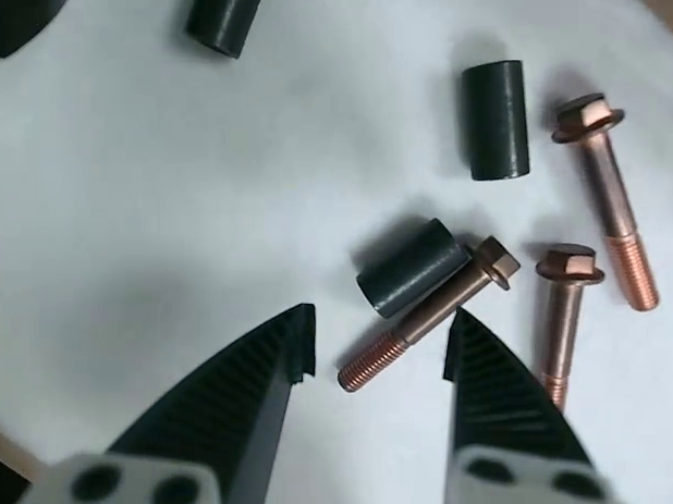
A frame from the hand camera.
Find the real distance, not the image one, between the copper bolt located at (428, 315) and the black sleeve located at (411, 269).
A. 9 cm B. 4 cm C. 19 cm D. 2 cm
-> D
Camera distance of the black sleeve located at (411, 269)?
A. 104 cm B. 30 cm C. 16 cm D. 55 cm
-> C
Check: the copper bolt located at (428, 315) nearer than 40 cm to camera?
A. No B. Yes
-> B
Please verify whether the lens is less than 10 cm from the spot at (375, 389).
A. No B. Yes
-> A
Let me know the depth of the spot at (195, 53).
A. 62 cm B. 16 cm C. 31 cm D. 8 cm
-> B
